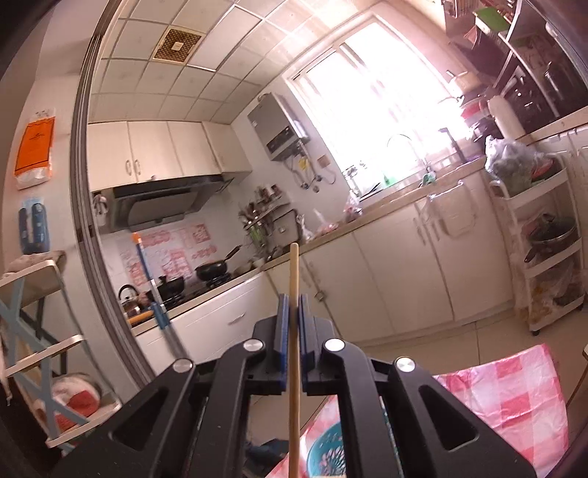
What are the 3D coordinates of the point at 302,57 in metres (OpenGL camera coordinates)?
(0.079, 1.701, -1.519)

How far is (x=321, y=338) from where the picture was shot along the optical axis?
86 millimetres

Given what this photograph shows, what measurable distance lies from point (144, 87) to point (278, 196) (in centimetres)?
146.9

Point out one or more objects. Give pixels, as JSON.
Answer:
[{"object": "single wooden chopstick", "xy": [294, 272]}]

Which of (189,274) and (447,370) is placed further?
(189,274)

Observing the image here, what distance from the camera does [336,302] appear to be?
1.332 meters

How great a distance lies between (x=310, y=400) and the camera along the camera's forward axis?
1039 mm

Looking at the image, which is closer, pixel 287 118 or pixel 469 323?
pixel 469 323

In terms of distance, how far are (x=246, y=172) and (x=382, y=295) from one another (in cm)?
164.0

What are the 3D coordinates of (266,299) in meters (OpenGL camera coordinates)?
(-0.187, -0.364, -1.498)

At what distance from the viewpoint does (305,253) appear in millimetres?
1368

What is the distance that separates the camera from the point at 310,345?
8.1cm

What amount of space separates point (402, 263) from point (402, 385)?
1.108m

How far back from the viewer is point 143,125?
1.346 metres

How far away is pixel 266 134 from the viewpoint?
171.8cm

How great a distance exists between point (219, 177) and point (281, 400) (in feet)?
5.444

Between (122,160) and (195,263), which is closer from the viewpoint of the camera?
(122,160)

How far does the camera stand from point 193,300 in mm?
1135
